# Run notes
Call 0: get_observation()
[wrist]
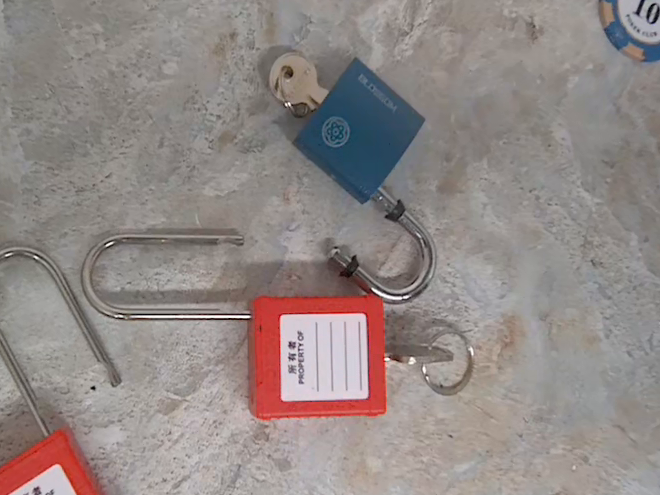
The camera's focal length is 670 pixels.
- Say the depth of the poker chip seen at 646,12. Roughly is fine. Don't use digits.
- Thirty centimetres.
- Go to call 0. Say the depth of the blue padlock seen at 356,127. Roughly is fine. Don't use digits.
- Twenty-five centimetres.
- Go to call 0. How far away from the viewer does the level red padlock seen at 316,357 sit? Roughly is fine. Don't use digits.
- Twenty-two centimetres.
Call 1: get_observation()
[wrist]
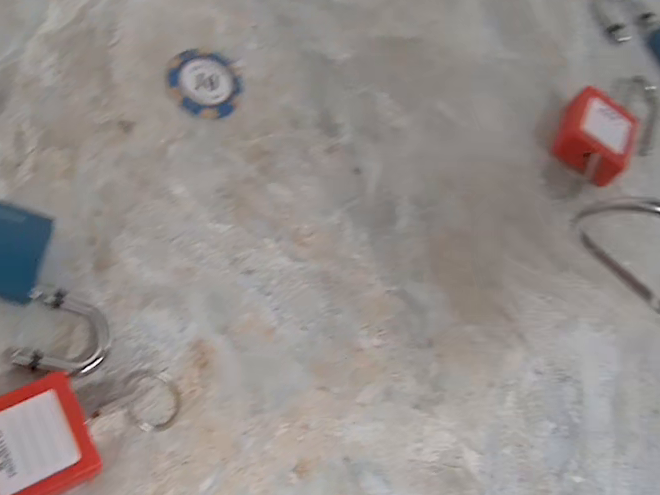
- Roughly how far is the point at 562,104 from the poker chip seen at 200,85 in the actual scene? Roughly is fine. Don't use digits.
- Twenty-four centimetres.
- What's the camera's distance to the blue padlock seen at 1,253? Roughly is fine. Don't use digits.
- Twenty-six centimetres.
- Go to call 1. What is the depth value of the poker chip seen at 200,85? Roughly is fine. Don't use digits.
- Thirty-five centimetres.
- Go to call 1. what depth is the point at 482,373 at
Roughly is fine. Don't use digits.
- Thirty-four centimetres.
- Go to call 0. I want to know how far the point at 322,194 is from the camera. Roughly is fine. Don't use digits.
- Twenty-five centimetres.
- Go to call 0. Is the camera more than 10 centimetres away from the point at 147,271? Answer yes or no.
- Yes.
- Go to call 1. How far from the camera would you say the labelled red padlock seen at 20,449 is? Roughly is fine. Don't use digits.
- Twenty-two centimetres.
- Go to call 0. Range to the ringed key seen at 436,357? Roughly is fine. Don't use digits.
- Twenty-six centimetres.
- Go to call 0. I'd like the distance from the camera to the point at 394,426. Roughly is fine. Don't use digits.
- Twenty-five centimetres.
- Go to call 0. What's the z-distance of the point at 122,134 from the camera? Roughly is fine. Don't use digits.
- Twenty-four centimetres.
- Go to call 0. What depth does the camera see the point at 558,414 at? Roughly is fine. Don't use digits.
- Twenty-seven centimetres.
